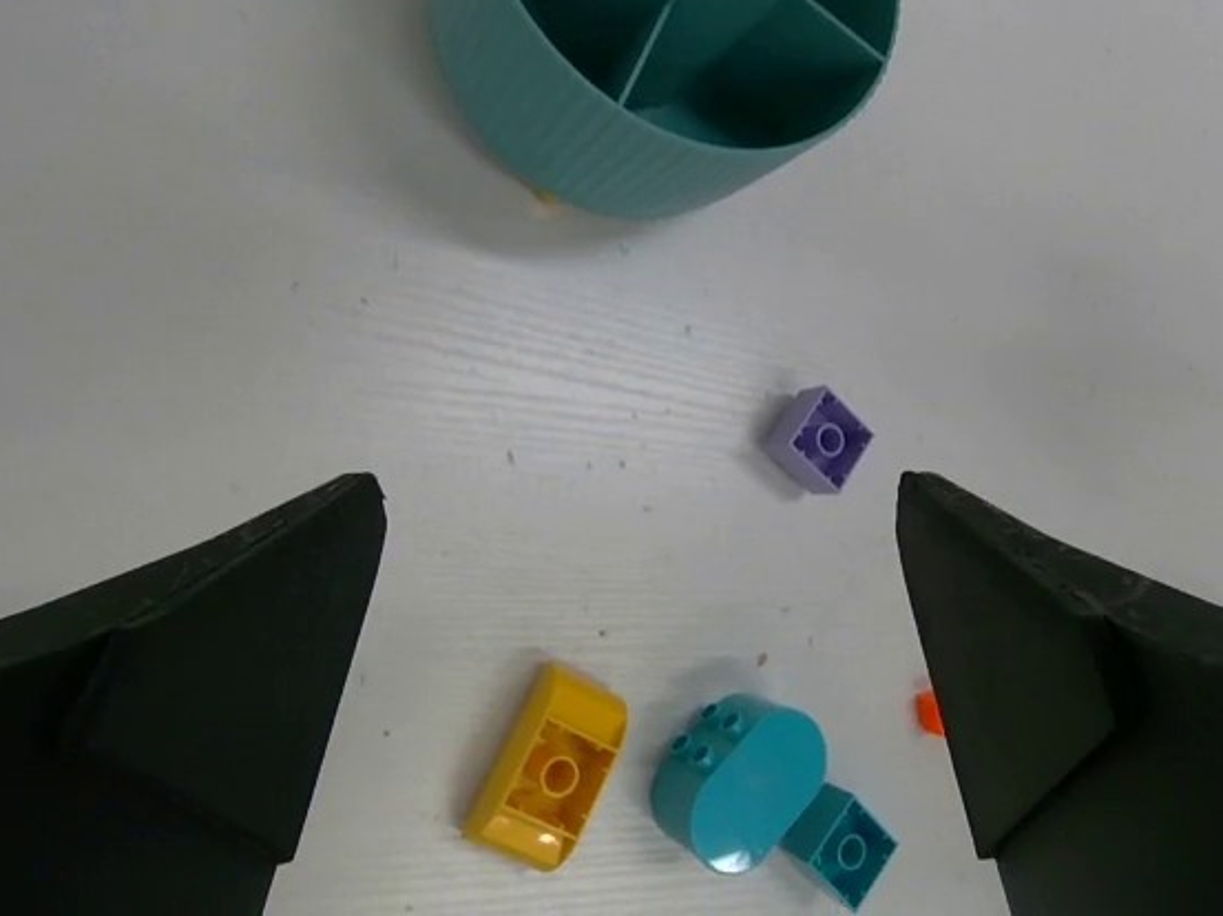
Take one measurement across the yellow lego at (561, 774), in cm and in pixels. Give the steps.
Actual size ≈ 3.6 cm
Edge pixels: (505, 747), (600, 793)
Apparent size = √((600 - 505)² + (793 - 747)²) = 106 px
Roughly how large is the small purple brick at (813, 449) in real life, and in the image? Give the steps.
Actual size ≈ 3.7 cm
Edge pixels: (791, 477), (846, 408)
Apparent size = √((846 - 791)² + (477 - 408)²) = 88 px
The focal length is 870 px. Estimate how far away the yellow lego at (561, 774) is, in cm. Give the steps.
Distance from the camera = focal length × actual size / apparent size = 870 × 3.6 / 106 = 29.5 cm
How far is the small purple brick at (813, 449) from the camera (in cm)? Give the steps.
Distance from the camera = focal length × actual size / apparent size = 870 × 3.7 / 88 = 36.6 cm
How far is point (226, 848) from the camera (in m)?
0.099
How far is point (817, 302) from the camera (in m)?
0.384
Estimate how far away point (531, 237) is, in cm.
32.8
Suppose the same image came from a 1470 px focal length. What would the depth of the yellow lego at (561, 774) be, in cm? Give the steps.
Distance from the camera = focal length × actual size / apparent size = 1470 × 3.6 / 106 = 49.9 cm
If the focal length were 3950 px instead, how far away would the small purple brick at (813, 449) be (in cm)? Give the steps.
Distance from the camera = focal length × actual size / apparent size = 3950 × 3.7 / 88 = 166.1 cm
